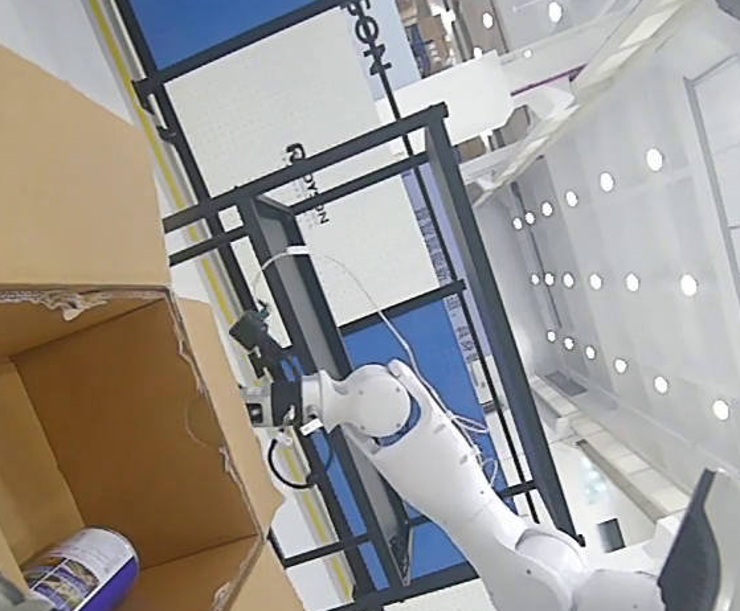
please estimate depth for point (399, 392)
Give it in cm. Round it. Approximately 76 centimeters.
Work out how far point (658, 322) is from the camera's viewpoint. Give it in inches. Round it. Close to 250 inches.
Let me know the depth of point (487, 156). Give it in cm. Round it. Point (487, 156) sits about 650 centimeters away.
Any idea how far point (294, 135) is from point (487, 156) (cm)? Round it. approx 361 centimeters
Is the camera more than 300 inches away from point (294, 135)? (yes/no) no
